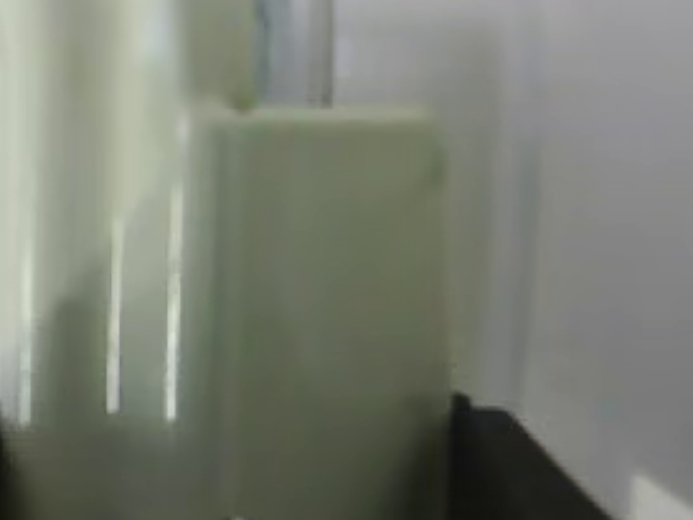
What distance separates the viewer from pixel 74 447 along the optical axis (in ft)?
0.32

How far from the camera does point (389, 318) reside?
0.319ft

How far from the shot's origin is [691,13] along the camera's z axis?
4.69 inches

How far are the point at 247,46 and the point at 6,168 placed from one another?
0.03 m

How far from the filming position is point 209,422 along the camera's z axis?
9.0 centimetres

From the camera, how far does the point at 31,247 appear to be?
98 millimetres

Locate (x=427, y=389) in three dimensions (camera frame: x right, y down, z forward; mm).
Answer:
(6, 10, 101)

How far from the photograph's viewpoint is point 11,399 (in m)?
0.10

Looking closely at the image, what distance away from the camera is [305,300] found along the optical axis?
92mm

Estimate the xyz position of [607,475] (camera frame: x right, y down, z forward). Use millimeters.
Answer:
(27, 22, 133)

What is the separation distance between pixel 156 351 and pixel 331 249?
0.01 metres

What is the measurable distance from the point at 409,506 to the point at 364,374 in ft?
0.04

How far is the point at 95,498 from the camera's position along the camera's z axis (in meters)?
0.10

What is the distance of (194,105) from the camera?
3.46 inches

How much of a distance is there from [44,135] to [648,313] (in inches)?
2.49

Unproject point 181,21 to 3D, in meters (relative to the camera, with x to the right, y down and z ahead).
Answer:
(-0.012, -0.017, 0.089)
